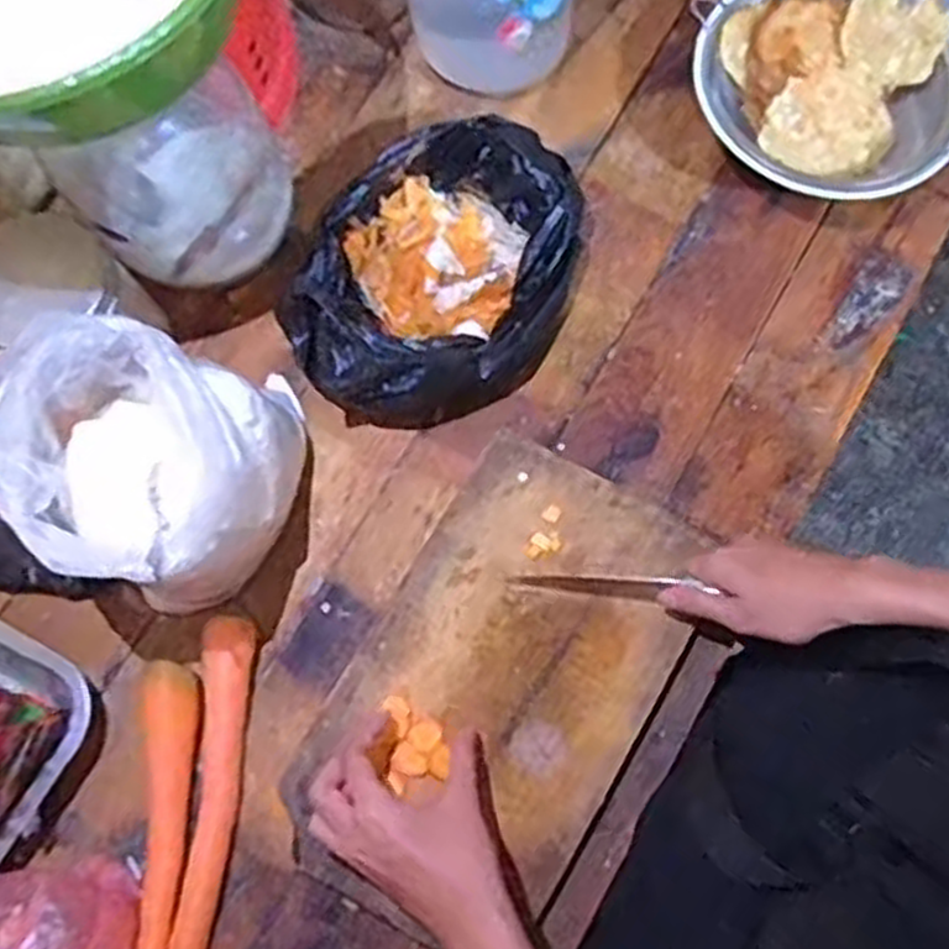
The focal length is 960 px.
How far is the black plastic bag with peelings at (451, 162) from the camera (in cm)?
65.3
